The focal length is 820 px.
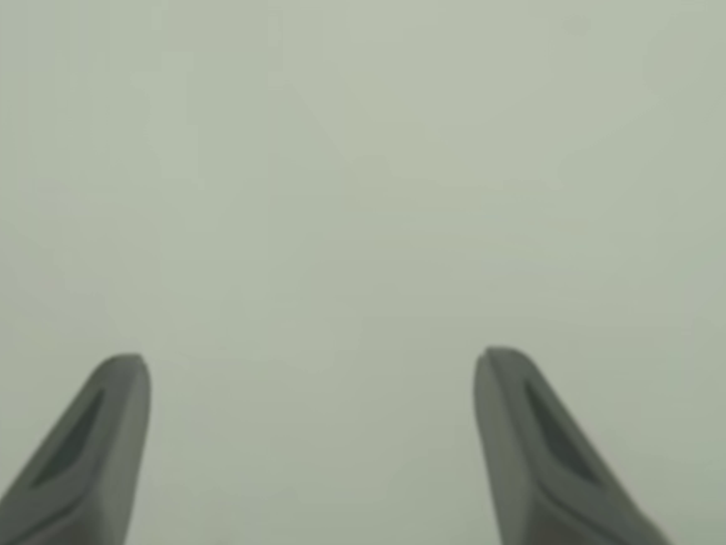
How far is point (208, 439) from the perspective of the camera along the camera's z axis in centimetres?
67.0

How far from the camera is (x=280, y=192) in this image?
625 millimetres

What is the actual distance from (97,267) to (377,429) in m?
0.259

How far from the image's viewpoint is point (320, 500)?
0.687 m

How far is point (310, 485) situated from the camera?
0.682 metres

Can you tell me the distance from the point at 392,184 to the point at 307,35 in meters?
0.117

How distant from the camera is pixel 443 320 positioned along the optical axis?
0.651 meters

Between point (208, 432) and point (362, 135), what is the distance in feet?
0.869

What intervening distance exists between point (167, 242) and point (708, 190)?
0.395m

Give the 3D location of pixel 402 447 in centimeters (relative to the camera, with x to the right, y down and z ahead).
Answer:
(3.2, 14.4, 67.6)

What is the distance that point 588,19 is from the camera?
60.4 cm

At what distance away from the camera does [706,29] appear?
1.990 feet

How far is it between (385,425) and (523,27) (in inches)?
12.06

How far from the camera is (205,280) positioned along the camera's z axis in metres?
0.639

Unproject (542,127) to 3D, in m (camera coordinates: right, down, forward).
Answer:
(0.123, -0.099, 0.619)

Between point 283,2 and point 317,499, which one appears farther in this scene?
point 317,499

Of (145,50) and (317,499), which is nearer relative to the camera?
(145,50)

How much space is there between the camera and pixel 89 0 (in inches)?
23.29

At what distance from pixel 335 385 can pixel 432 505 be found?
13.7 centimetres

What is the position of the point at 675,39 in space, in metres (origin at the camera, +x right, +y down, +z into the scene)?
(0.206, -0.152, 0.608)
